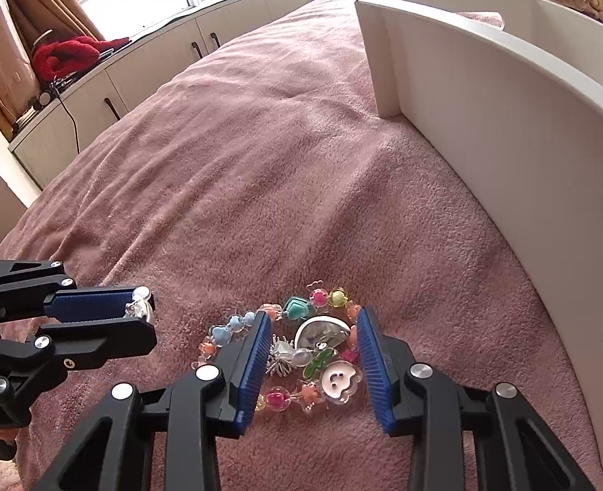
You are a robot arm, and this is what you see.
In this image, the depth of the surface at (136, 211) is roughly 204 millimetres.
Relative to the camera, the white tray located at (528, 174) sits at a depth of 83 millimetres.
From where the picture was taken, the surface at (138, 219) is about 198 millimetres away.
Along the camera's viewing axis, the surface at (419, 374) is 72 millimetres out.
